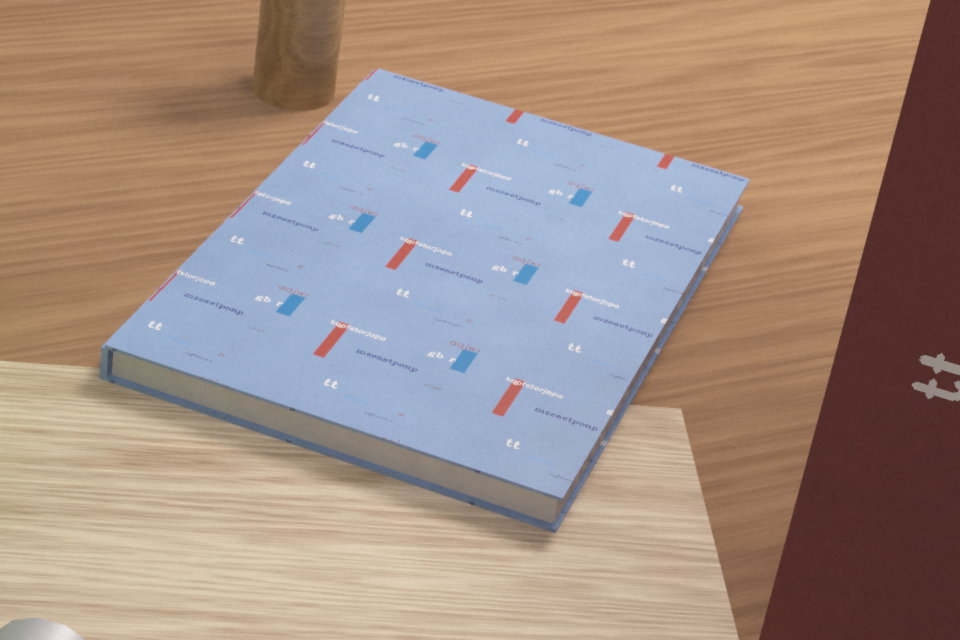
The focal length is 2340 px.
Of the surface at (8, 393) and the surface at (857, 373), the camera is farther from the surface at (8, 393).
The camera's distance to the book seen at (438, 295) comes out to 64.3 centimeters.
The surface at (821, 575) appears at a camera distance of 49.4 centimeters.
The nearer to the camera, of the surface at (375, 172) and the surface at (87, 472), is the surface at (87, 472).
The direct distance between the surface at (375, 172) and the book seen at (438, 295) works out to 6.7 centimeters.
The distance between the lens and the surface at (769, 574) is 57.8 centimeters.
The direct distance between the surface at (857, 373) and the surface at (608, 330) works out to 17.8 centimeters.
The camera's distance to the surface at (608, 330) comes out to 64.0 centimeters.
